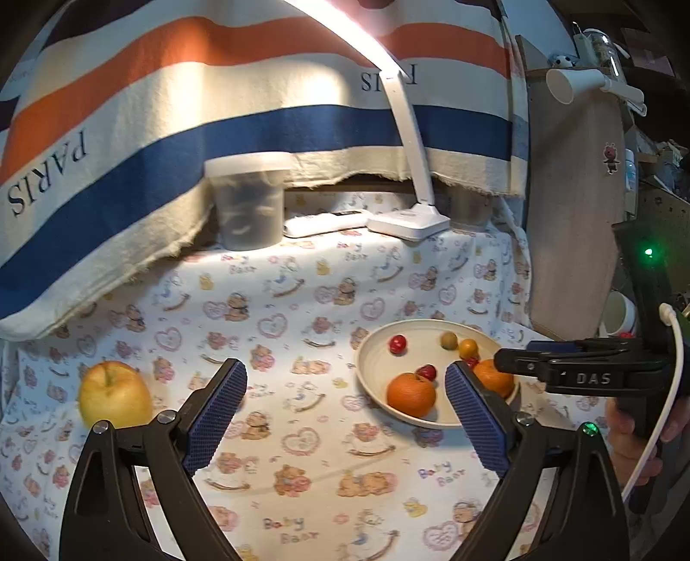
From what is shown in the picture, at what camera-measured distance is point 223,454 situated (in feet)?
0.617

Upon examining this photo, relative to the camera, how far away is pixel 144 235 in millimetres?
192

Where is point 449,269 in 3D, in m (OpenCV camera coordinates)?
(0.160, -0.028, 0.378)

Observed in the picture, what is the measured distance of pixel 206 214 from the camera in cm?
26.5

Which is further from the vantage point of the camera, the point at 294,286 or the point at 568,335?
the point at 568,335

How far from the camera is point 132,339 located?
24.0 cm

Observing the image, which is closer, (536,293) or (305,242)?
(305,242)

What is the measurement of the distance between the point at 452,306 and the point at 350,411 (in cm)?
23.9

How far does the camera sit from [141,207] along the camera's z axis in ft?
0.596

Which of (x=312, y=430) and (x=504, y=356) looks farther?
(x=312, y=430)

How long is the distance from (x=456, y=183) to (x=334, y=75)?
22.7cm

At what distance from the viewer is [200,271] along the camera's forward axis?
0.251 meters

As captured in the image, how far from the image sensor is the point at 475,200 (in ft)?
1.244

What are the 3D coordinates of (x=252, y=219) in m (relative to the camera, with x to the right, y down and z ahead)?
(-0.099, -0.075, 0.271)

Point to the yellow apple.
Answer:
(114, 394)

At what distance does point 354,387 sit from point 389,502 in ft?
0.470

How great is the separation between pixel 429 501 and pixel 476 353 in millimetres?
203

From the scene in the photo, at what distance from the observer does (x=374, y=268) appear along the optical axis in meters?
0.326
